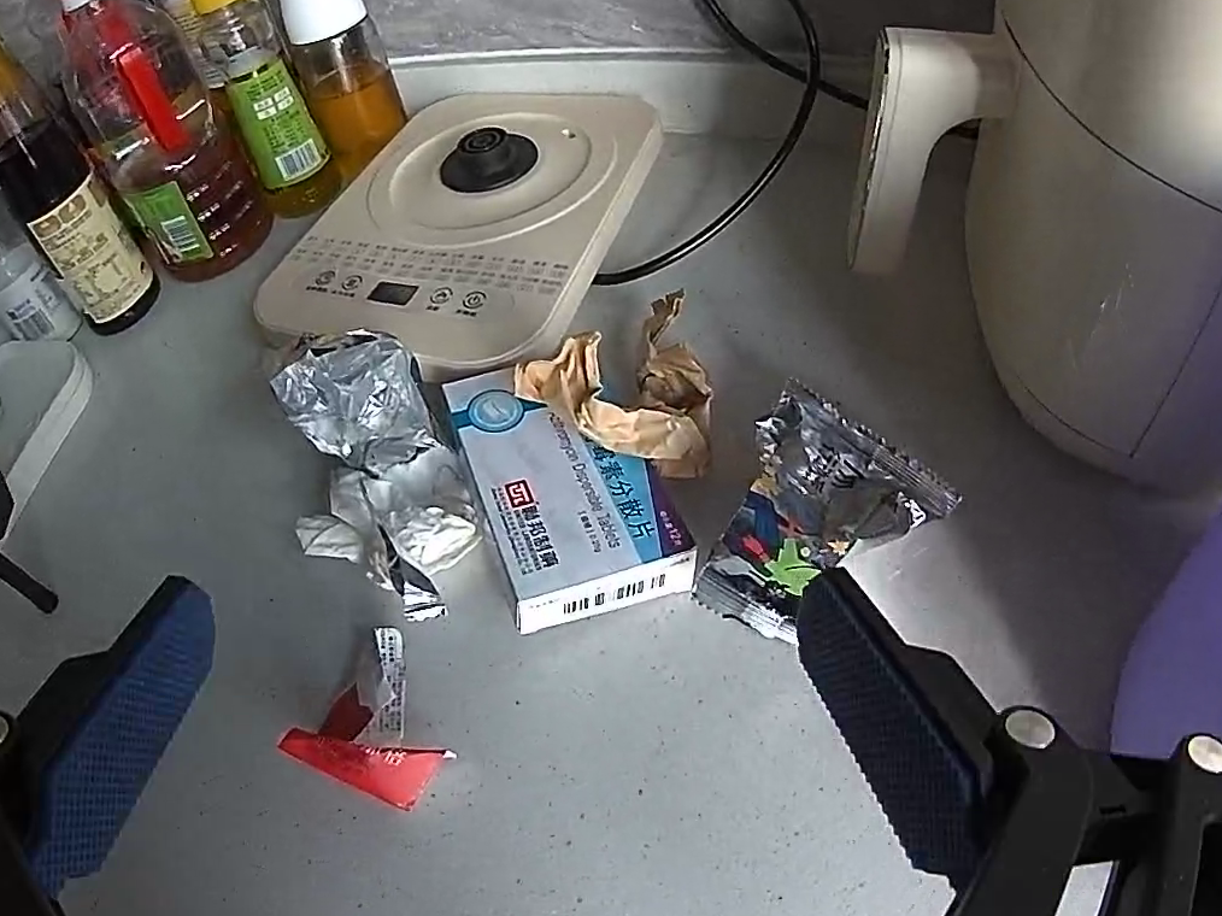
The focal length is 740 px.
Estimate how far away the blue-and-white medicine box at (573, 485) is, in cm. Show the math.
Real span ≈ 6.2 cm
Edge pixels: (485, 515), (647, 461)
Span in pixels = sqrt((647 - 485)^2 + (515 - 461)^2) = 171 px
Depth = focal length * real span / span in pixels = 740 * 6.2 / 171 = 26.8 cm
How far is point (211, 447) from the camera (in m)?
0.352
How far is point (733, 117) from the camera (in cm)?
41.6
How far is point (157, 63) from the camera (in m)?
0.366
